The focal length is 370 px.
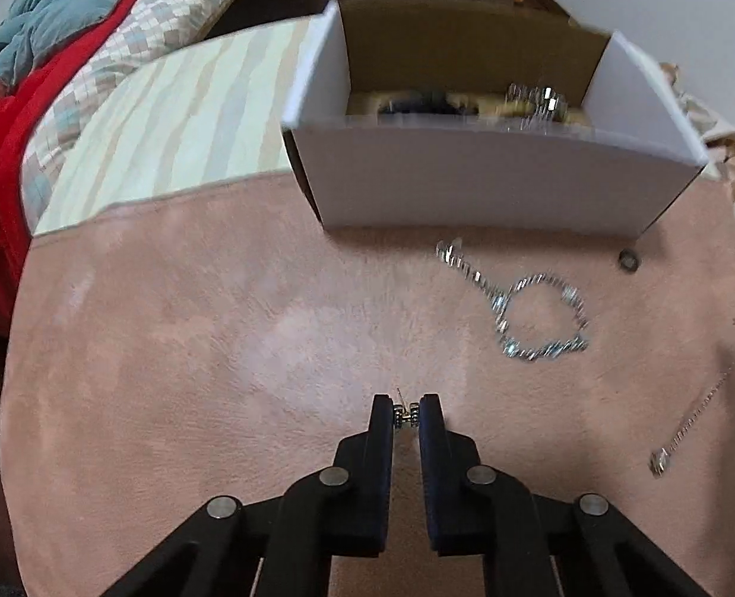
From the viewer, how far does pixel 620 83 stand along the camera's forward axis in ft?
0.49

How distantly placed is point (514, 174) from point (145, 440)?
213 millimetres

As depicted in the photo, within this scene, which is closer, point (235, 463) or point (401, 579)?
point (401, 579)

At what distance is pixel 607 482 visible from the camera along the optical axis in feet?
0.40

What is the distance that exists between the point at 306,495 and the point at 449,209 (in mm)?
135

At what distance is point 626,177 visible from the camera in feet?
0.40

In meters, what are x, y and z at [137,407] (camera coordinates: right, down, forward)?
(-0.122, 0.055, 0.157)

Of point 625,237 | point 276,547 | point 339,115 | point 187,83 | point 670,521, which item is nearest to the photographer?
point 276,547

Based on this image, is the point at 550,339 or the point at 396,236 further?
the point at 396,236

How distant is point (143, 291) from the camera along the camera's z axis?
0.18 meters

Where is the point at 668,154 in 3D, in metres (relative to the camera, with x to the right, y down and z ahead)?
(0.123, -0.063, 0.104)

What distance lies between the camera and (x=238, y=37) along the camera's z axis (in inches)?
11.27

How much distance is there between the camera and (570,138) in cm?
11.0

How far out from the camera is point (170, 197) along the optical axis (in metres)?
0.21

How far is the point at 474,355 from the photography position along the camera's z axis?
153 mm

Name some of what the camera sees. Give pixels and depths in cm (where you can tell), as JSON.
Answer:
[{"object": "thin necklace chain", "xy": [691, 420]}, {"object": "silver bracelet", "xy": [524, 311]}, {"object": "white cardboard box", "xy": [477, 186], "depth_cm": 14.5}, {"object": "small stud earring", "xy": [405, 416], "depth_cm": 14.4}, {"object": "tabletop", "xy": [192, 358], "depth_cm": 16.4}]

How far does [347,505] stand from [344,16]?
0.775ft

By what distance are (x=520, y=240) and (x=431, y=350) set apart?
74 millimetres
